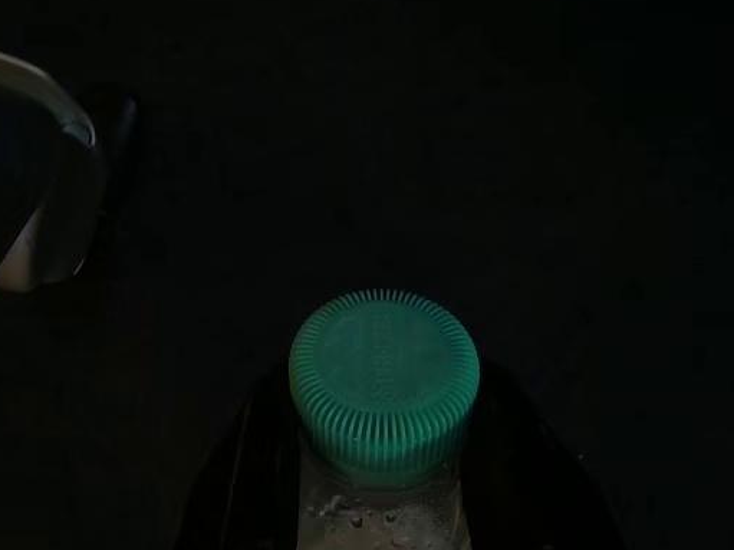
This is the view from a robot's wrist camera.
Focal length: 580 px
**Question:** How far from the camera would you say the ribbed green cap is?
A: 2.6cm
B: 4.7cm
C: 8.2cm
D: 14.4cm
**Answer:** C

**Question:** How wide does the ribbed green cap measure?
A: 0.8cm
B: 0.4cm
C: 1.5cm
D: 2.7cm
**Answer:** D

